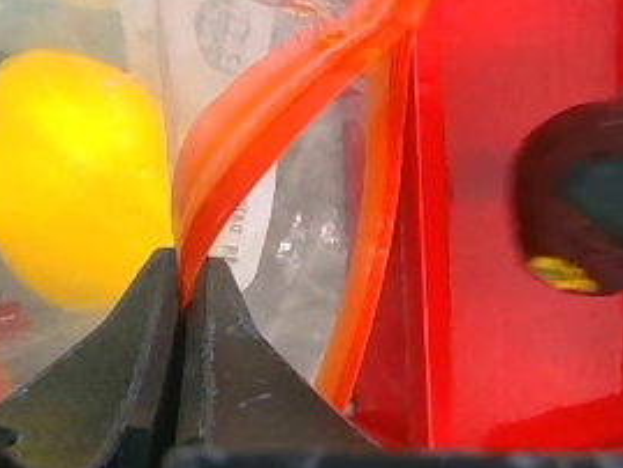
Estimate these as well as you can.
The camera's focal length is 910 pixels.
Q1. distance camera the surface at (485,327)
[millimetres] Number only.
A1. 463

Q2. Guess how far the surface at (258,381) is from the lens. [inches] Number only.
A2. 3.7

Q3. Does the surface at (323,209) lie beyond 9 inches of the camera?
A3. yes

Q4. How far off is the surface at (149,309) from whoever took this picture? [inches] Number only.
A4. 4.5

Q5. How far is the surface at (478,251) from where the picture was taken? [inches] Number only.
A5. 17.9

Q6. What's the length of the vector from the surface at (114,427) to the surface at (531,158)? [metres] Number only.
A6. 0.284

